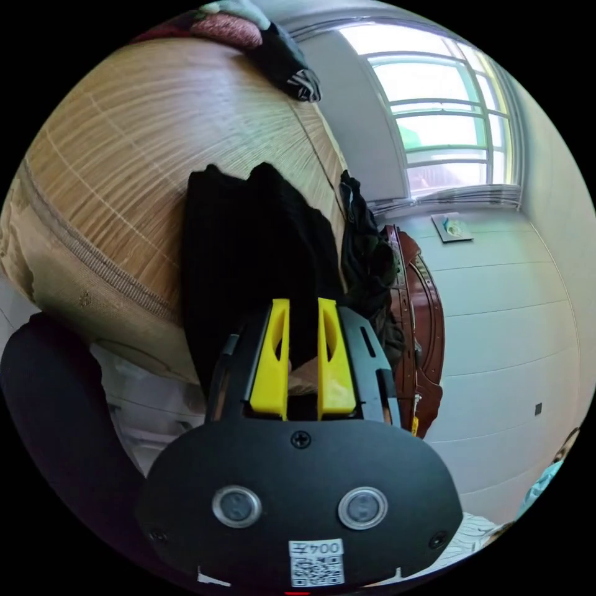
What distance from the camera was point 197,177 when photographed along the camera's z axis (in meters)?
0.18

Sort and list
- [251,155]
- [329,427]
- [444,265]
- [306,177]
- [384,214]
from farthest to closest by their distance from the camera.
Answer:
[384,214] → [444,265] → [306,177] → [251,155] → [329,427]

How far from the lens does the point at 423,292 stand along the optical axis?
1.92 m

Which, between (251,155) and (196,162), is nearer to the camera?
(196,162)

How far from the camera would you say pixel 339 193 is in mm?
932

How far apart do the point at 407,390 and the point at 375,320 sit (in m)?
1.13

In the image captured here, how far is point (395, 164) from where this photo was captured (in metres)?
2.06

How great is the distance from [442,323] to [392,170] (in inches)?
99.20

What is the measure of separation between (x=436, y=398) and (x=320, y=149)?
2.28m

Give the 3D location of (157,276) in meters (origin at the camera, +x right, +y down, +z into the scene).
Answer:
(-0.166, -0.032, 0.155)

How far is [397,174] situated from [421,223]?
0.98 metres

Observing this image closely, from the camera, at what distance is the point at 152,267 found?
0.15 meters

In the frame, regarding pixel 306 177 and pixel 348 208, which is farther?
pixel 348 208

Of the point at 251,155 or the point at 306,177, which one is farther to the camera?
the point at 306,177

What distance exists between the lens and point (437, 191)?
216.3 cm

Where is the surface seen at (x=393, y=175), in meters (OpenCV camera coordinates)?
(1.537, -2.191, 2.237)

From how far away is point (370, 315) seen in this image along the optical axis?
828 millimetres

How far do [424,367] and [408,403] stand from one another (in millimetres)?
449

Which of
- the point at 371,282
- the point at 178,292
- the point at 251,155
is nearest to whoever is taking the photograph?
the point at 178,292

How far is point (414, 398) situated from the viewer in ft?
4.33

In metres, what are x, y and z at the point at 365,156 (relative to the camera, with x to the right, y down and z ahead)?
(1.007, -2.364, 2.066)

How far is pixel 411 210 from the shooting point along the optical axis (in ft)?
8.54

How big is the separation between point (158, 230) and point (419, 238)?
3.30 metres
